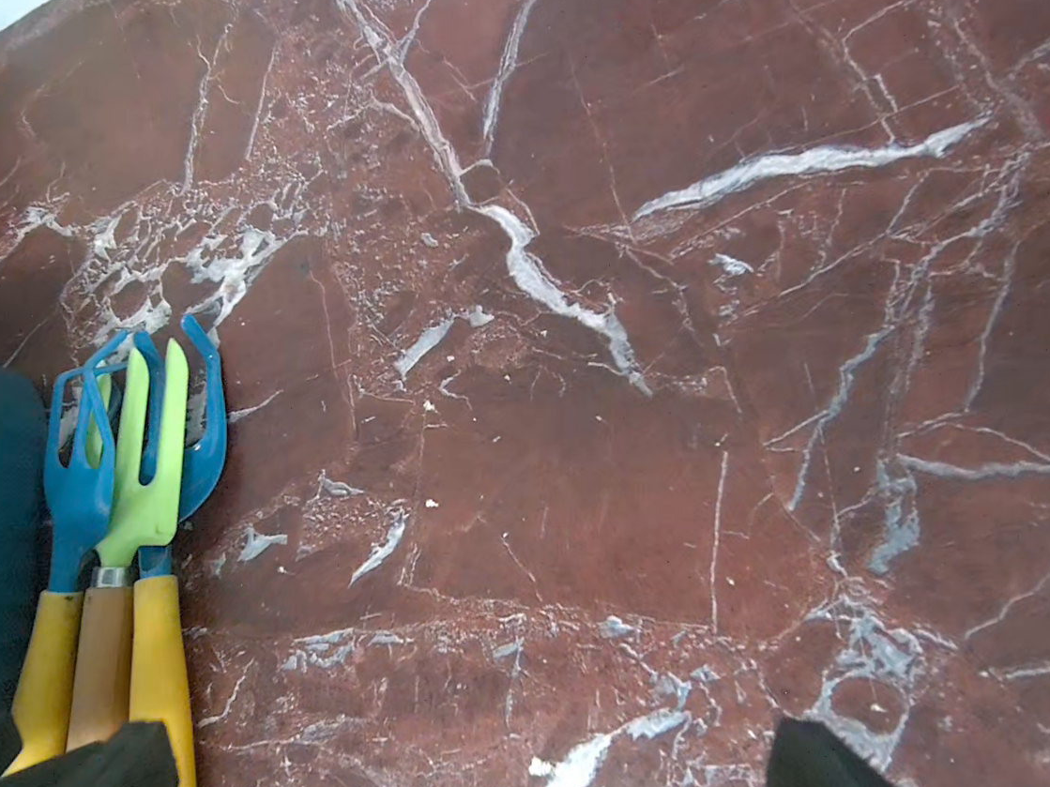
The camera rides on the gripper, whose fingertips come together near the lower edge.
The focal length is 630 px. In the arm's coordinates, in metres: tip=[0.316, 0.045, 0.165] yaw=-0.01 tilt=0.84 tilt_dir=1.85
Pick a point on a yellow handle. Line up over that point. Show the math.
Yellow handle: at (160, 676)
Spot straight below the gripper: (595, 678)
Error right in the image ≈ -0.179 m
Error up in the image ≈ -0.004 m
Image right, in the arm's axes = (cos(yaw), sin(yaw)) = (cos(-0.01), sin(-0.01)) = (1.000, -0.010)
Image up, in the arm's axes = (-sin(yaw), cos(yaw)) = (0.010, 1.000)
Move = error right * image right + error up * image up = -0.179 * (1.000, -0.010) + (-0.004) * (0.010, 1.000) = (-0.179, -0.002) m
New position = tip + move = (0.316, 0.045) + (-0.179, -0.002) = (0.137, 0.043) m
Length of the move = sqrt((-0.179)^2 + (-0.002)^2) = 0.179 m
Lined up before moving (within 0.02 m)? 0.179 >= 0.02, so no
